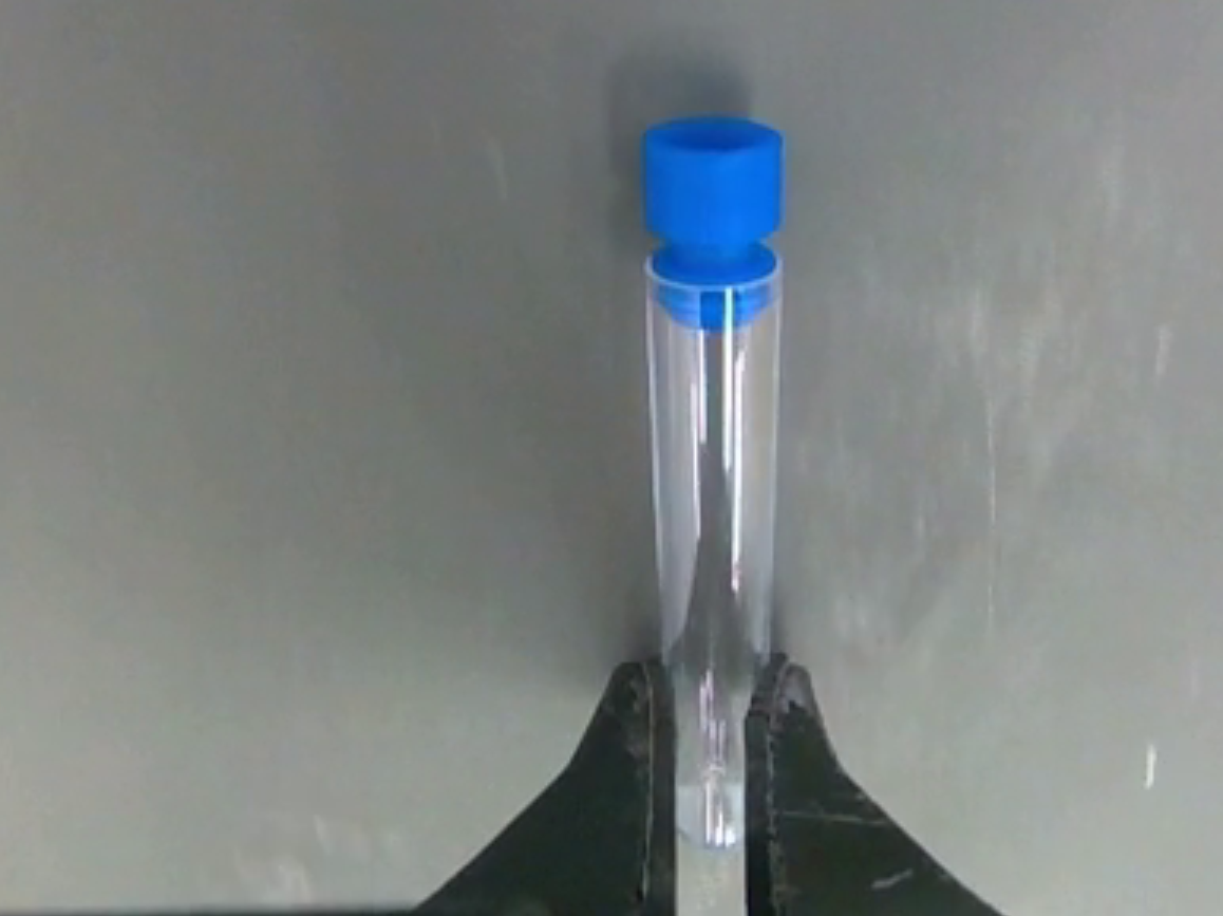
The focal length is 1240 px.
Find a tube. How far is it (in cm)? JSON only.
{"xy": [708, 169], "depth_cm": 10.8}
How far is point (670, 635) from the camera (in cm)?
14.5
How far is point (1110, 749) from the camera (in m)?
0.165
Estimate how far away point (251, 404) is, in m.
0.126
